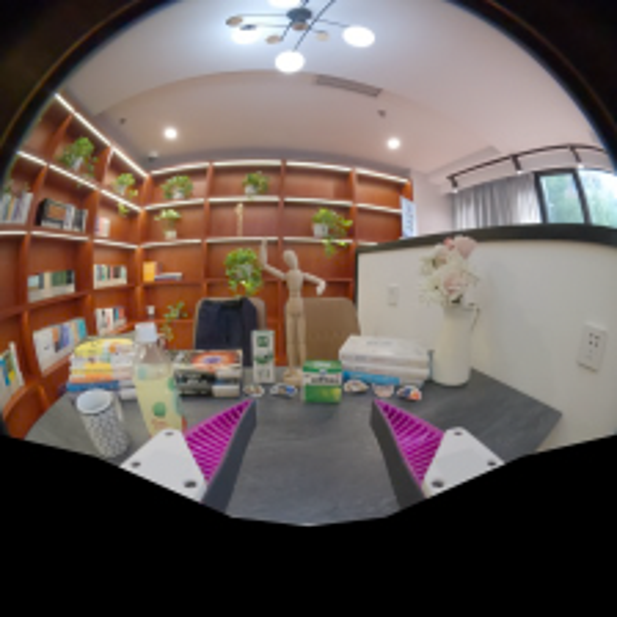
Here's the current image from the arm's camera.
What's the depth of the grey bench seen at (309, 469) in this frame?
A. 55.3cm
B. 8.4cm
C. 29.5cm
D. 15.8cm
Answer: C.
Find the depth of the spot at (315, 400).
A. 225.5cm
B. 50.1cm
C. 106.3cm
D. 478.4cm
Answer: B.
Please tell me the depth of the spot at (263, 502) as seen from the camera.
A. 13.1cm
B. 22.4cm
Answer: B.
Give me the direct distance from the spot at (144, 252) to the spot at (279, 246).
A. 68.1cm
B. 103.1cm
C. 155.9cm
D. 235.8cm
Answer: C.
